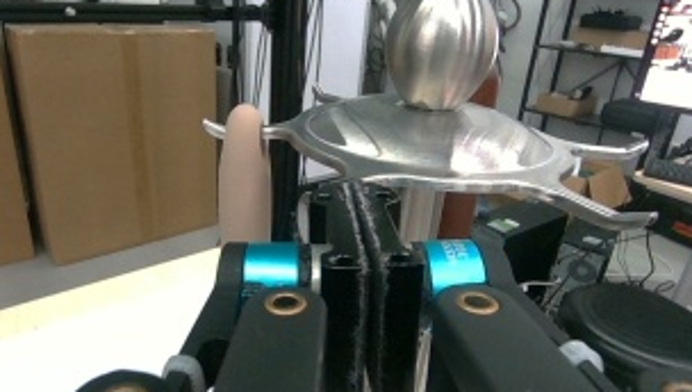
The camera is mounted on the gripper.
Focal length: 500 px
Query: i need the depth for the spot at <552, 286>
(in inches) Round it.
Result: 69
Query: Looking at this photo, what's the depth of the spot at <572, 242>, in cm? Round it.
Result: 178
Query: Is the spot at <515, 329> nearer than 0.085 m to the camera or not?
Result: yes
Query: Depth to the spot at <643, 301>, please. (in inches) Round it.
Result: 48
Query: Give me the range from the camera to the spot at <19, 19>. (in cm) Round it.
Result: 105
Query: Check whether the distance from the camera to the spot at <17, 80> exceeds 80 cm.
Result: yes
